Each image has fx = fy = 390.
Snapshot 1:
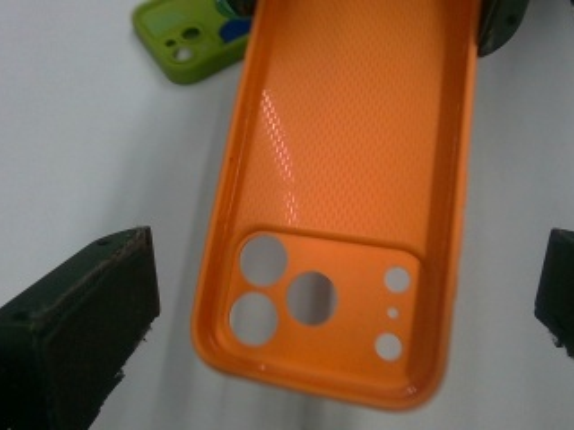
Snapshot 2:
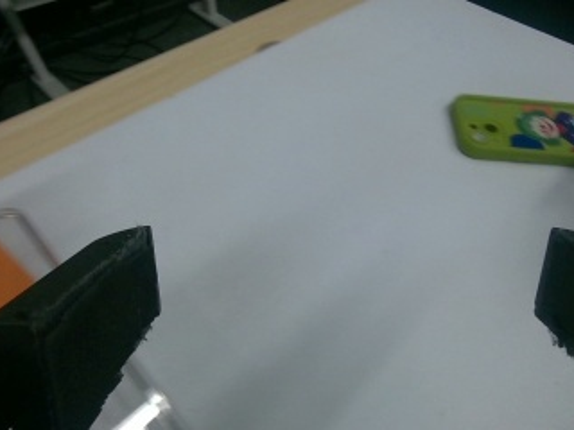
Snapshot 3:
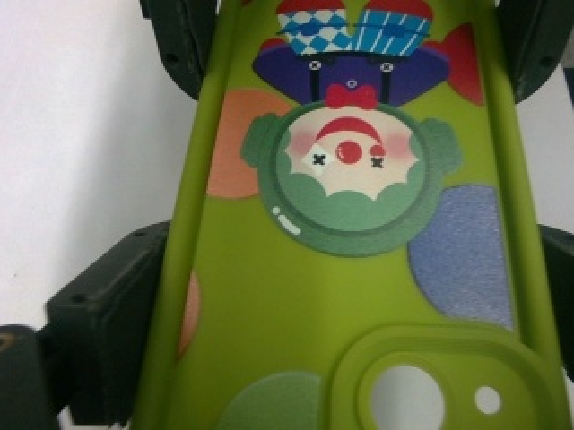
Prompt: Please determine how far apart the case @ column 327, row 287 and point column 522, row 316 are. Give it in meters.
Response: approximately 0.036 meters

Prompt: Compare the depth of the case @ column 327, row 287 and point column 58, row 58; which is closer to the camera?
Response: the case @ column 327, row 287

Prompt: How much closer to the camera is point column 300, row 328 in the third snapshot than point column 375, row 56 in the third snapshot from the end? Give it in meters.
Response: 0.073 meters

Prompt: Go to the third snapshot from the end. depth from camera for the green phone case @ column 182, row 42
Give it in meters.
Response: approximately 0.258 meters

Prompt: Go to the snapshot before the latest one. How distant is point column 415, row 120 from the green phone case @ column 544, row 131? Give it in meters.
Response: approximately 0.112 meters

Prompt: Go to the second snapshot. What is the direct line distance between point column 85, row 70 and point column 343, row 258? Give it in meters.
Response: approximately 1.651 meters

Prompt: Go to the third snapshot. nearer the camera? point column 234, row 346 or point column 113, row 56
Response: point column 234, row 346

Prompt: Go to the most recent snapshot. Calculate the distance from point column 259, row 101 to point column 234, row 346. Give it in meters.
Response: approximately 0.054 meters

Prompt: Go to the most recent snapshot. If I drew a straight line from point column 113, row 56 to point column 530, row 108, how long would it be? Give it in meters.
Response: approximately 0.221 meters

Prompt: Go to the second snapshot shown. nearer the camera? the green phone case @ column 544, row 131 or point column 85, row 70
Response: the green phone case @ column 544, row 131

